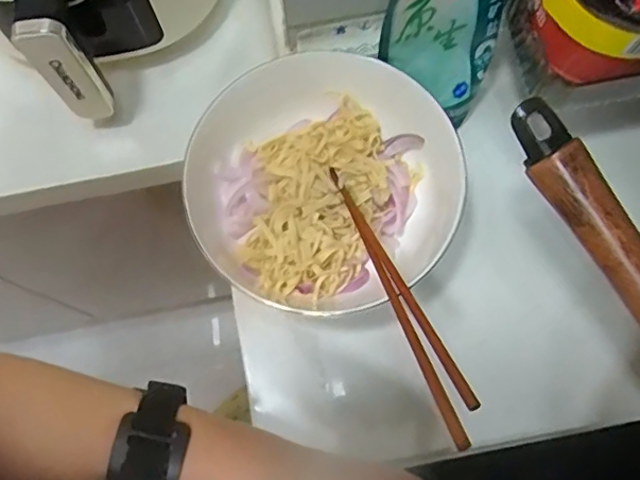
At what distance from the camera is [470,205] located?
52.6 cm

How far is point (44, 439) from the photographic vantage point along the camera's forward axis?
296 mm

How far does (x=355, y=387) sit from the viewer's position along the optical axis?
0.48 metres

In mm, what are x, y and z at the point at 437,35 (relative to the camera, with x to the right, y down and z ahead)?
(91, -157, 458)

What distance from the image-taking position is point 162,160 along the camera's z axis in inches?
21.40

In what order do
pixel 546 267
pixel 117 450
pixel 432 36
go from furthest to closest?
pixel 546 267 > pixel 432 36 > pixel 117 450

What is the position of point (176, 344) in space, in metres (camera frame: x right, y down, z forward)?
(-0.313, 0.228, 1.295)

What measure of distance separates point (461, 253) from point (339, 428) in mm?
179

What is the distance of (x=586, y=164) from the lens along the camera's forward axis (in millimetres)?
316

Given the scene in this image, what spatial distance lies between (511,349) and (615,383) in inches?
3.30

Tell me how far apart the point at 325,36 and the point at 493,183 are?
0.20 metres

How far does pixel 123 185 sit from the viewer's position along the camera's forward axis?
1.883 feet

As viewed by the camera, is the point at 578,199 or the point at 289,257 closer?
the point at 578,199

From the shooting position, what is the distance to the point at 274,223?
0.47 m

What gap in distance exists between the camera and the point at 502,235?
1.718 ft

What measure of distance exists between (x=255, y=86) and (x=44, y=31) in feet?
0.51

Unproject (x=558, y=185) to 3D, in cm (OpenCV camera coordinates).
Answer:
(12.9, -3.0, 32.1)

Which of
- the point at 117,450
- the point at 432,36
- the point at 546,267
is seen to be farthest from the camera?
the point at 546,267

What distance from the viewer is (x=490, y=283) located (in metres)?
0.51

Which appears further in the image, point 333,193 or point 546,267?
point 546,267

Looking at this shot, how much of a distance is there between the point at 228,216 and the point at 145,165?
11.9 centimetres

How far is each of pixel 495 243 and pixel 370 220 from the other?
12.0cm

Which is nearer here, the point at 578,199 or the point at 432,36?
the point at 578,199
